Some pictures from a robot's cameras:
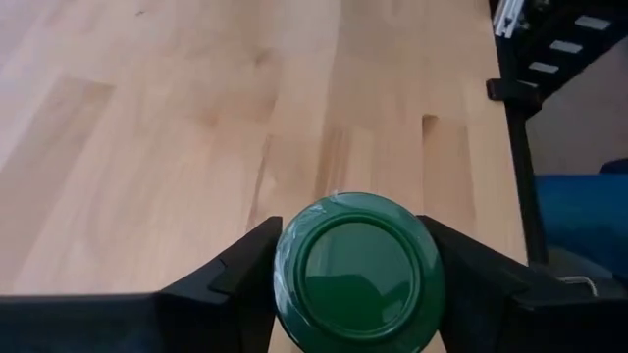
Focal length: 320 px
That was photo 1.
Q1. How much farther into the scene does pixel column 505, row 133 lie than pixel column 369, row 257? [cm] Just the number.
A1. 23.4

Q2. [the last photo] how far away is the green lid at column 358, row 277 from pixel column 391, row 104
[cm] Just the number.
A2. 25.9

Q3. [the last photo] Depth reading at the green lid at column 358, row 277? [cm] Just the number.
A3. 7.9

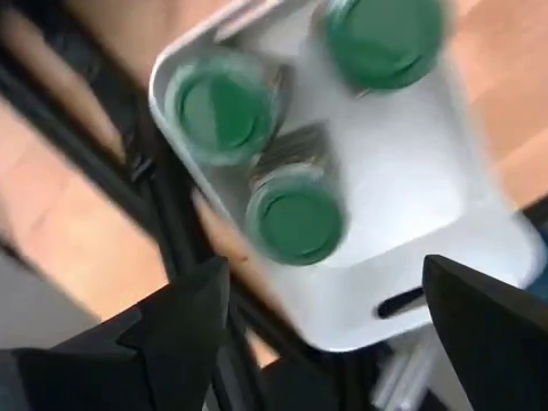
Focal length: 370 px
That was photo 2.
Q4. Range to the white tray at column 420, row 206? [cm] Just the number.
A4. 26.6

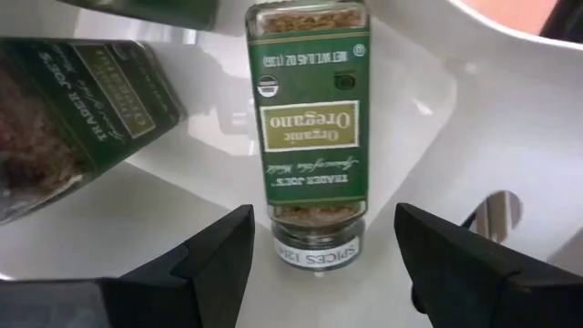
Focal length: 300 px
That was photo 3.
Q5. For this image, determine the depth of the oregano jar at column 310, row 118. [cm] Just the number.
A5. 10.7

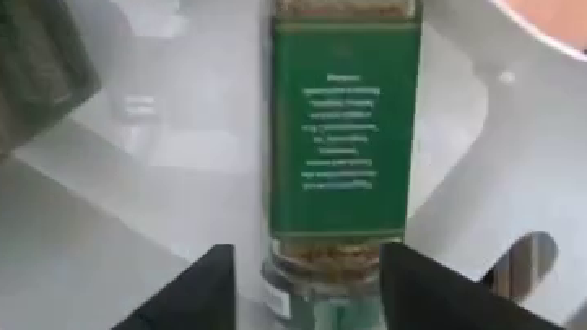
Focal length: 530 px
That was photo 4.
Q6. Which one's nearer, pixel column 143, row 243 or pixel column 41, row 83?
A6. pixel column 41, row 83

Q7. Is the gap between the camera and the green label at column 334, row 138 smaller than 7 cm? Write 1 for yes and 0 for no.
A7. 0

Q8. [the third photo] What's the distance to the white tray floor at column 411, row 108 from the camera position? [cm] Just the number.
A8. 15.1

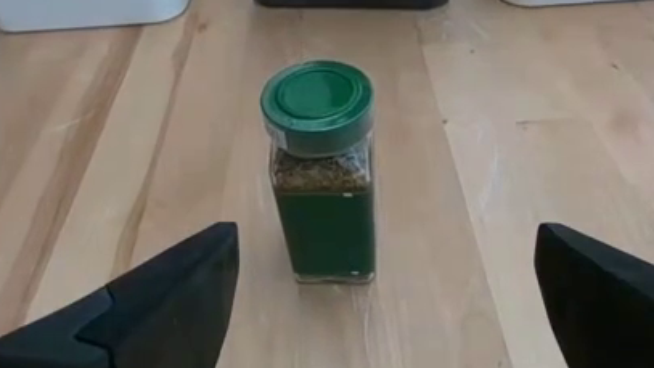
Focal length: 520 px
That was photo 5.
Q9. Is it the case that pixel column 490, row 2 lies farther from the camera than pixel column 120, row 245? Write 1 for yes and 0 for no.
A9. 1

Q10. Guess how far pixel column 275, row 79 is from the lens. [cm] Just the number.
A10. 21.0

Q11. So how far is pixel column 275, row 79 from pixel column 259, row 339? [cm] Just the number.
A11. 12.3

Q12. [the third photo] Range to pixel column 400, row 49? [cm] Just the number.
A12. 14.0

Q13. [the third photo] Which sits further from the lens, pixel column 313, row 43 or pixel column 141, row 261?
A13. pixel column 141, row 261

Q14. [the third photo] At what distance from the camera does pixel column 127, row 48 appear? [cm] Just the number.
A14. 12.7

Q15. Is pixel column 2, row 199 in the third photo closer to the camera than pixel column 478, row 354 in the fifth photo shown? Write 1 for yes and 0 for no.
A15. 1

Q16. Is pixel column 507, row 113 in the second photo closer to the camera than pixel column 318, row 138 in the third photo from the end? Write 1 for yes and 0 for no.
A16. 0

